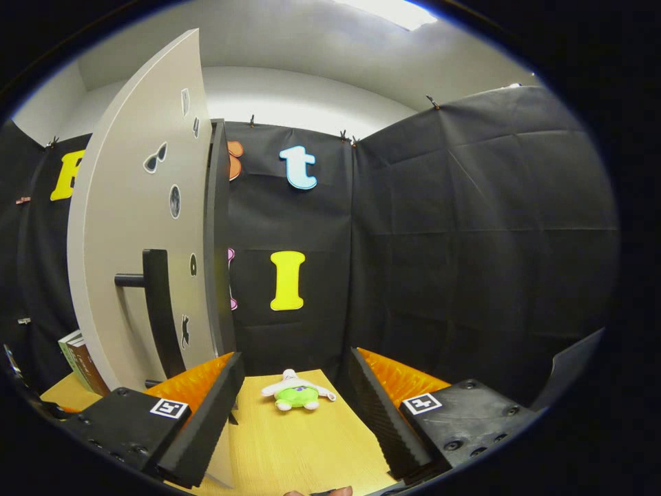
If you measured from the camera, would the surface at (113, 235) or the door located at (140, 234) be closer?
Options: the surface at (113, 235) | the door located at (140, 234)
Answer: the surface at (113, 235)
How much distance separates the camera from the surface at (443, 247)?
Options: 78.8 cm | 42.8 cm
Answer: 78.8 cm
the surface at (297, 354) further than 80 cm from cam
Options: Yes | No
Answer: Yes
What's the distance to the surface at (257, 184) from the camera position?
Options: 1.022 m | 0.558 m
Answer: 1.022 m
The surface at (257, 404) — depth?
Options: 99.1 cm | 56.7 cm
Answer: 56.7 cm
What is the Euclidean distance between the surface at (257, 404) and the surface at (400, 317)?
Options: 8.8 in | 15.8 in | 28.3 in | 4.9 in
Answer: 28.3 in
